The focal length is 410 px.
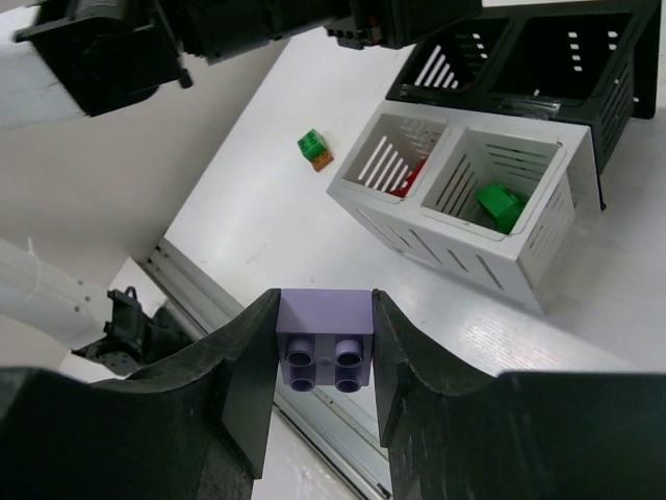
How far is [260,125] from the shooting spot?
73.9cm

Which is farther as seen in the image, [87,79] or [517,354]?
[517,354]

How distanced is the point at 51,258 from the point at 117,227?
0.382 feet

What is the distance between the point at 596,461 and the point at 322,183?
56.6cm

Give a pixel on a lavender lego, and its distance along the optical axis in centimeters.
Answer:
(325, 325), 12.9 centimeters

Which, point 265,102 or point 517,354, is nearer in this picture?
point 517,354

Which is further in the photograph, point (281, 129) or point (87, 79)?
point (281, 129)

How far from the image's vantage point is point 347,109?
62.1 cm

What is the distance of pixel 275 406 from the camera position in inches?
18.85

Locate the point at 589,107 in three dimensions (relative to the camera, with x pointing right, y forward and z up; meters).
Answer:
(0.166, 0.272, 0.094)

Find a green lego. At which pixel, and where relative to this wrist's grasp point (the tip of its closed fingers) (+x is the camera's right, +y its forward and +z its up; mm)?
[501,204], offset (139, 193, 55)

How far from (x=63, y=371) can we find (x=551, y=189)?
2.821 feet

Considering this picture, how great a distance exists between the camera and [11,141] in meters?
0.619

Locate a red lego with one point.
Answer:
[410,178]

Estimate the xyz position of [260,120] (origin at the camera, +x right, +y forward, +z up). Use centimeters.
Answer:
(-14.9, 74.6, 23.2)

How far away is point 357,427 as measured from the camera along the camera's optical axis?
1.361ft

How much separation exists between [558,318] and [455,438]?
13.76 inches

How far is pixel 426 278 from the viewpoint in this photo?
0.434 meters

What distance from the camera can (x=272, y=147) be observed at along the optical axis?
0.689 metres

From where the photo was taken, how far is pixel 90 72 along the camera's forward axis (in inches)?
9.56
